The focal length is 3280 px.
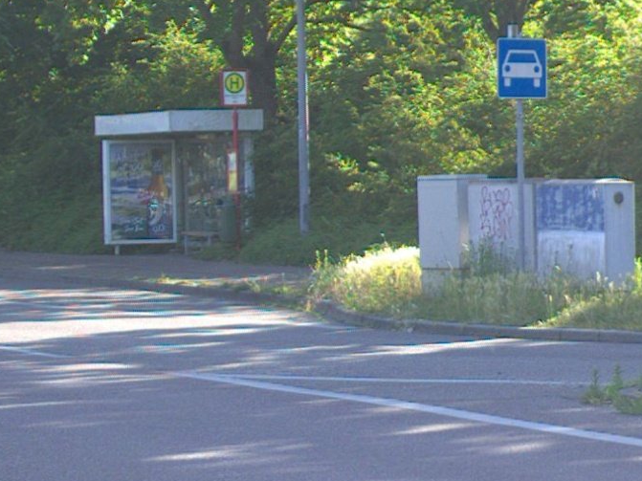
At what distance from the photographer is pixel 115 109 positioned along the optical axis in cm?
6568

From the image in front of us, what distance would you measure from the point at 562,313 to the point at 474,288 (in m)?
2.13

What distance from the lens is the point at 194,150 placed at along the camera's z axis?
59.5 meters

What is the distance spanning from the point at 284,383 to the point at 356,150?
29.9 m

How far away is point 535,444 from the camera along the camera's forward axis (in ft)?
59.8

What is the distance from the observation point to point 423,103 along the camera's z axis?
2076 inches

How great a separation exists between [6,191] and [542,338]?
39.6 m

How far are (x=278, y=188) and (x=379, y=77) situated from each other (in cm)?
260

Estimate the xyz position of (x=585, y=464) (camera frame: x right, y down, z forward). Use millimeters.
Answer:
(1367, 1153, 16939)

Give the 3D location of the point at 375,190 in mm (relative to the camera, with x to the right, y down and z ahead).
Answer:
(835, -756, 50521)

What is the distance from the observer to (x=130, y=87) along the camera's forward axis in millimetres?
65326

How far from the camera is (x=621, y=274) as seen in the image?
3206 cm

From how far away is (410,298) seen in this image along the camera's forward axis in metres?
34.0

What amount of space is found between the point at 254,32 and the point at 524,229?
26.2 m

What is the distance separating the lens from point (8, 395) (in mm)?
22139

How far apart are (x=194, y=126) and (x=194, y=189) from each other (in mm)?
1135

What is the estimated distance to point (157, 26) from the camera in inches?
2644

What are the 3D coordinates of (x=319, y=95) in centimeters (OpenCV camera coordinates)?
(-4, -271, 6155)
